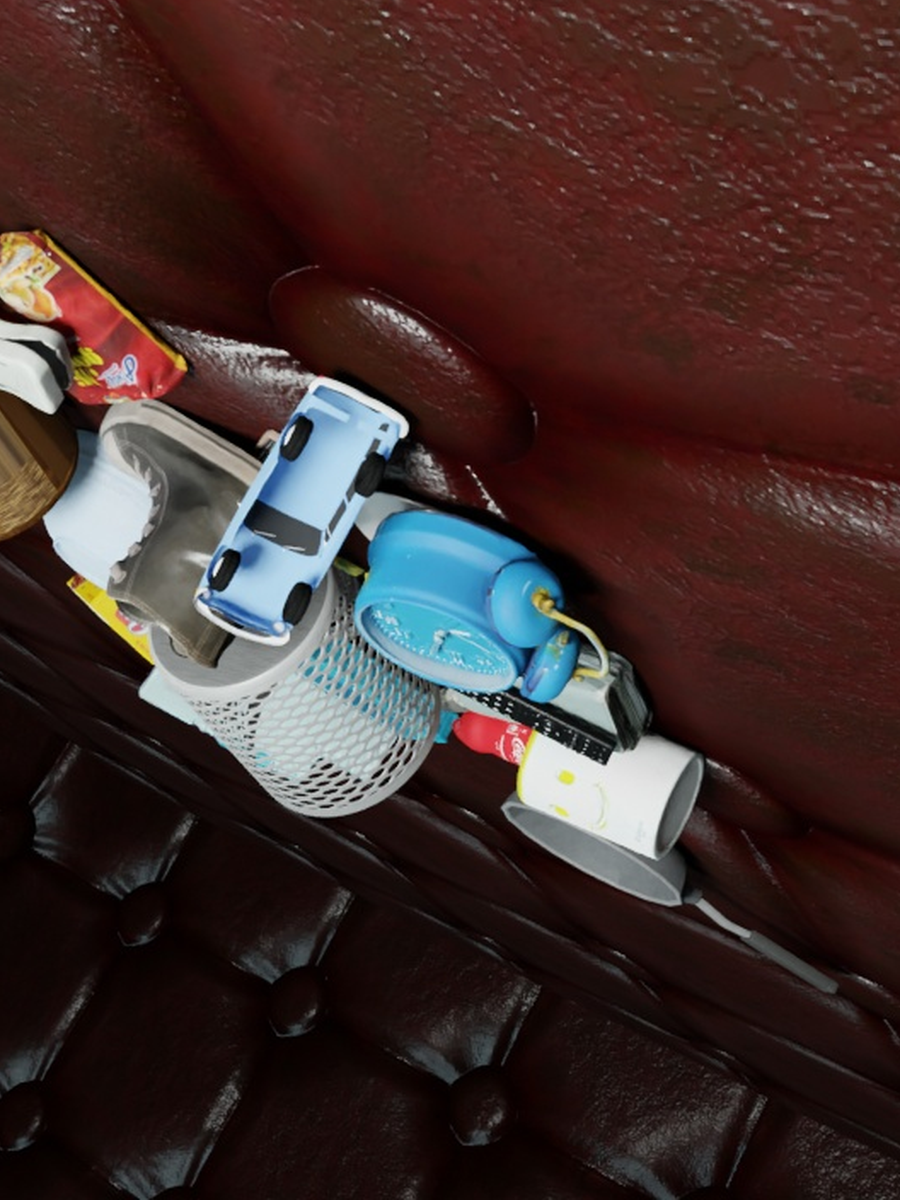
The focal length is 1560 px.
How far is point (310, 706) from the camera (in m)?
1.299
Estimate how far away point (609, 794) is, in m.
1.046
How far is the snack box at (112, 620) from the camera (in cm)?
140.0
